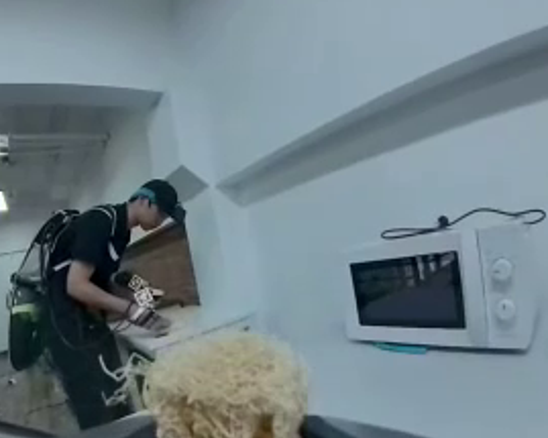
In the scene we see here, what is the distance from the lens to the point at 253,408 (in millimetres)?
88

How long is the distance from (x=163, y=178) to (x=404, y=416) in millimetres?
1789

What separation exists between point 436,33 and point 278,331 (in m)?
1.55

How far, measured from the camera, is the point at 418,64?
942 millimetres

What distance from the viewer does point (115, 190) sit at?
3.37 metres

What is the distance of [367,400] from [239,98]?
1.50 meters

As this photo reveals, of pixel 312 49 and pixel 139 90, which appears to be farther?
pixel 139 90

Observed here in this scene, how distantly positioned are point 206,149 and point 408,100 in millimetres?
1140

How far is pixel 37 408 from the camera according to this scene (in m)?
2.06

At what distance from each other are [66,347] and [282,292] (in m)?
1.11

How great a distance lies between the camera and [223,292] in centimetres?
175.1

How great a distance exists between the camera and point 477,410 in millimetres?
367

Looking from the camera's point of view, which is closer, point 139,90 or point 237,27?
point 237,27

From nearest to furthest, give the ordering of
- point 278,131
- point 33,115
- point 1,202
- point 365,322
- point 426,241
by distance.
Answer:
point 426,241
point 365,322
point 278,131
point 33,115
point 1,202

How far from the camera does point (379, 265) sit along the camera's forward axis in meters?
0.71

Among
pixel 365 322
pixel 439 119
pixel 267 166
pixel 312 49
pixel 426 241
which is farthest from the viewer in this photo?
pixel 267 166

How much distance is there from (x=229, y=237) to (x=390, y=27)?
4.203 feet

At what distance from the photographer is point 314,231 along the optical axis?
1479mm

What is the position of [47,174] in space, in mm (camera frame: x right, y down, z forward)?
(-3696, -862, 4335)

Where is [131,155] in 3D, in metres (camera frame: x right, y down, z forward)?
(-1.422, -0.673, 2.922)

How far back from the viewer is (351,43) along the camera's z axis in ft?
3.65

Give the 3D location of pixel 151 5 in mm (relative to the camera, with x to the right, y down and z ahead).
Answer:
(-807, -1545, 1901)

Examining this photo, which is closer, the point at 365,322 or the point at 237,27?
the point at 365,322
